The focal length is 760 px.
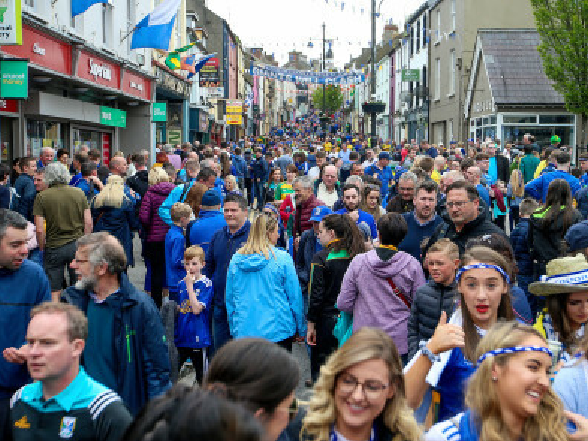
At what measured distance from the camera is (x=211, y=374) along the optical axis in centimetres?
278

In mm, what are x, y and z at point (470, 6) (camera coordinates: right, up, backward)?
(7840, 9496, -33503)

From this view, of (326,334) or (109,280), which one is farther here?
(326,334)

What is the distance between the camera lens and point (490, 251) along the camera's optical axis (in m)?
4.15

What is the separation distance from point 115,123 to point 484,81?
54.5 feet

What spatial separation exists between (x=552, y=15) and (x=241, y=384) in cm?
2343

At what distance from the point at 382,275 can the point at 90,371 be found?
2.13 m

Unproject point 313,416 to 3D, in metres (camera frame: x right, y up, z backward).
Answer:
(0.07, -0.73, -2.84)

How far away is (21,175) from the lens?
10.9 metres

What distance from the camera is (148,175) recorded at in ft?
37.2

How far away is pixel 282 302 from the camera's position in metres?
6.11

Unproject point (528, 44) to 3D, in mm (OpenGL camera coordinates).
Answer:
(9867, 7415, -31590)

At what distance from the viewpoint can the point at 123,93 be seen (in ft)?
70.5

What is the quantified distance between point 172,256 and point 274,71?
25.2 meters

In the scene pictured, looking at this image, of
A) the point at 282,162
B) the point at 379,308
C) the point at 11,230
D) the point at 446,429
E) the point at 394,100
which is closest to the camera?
the point at 446,429

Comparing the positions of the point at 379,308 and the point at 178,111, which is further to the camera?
the point at 178,111

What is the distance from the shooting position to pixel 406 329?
5497 mm

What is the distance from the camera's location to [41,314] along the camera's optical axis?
3386 mm

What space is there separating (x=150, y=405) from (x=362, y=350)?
3.32 ft

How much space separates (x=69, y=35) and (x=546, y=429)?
15280 millimetres

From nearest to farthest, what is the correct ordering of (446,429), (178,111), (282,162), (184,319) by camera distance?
1. (446,429)
2. (184,319)
3. (282,162)
4. (178,111)

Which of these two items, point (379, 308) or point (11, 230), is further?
point (379, 308)

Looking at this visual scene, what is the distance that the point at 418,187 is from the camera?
7099mm
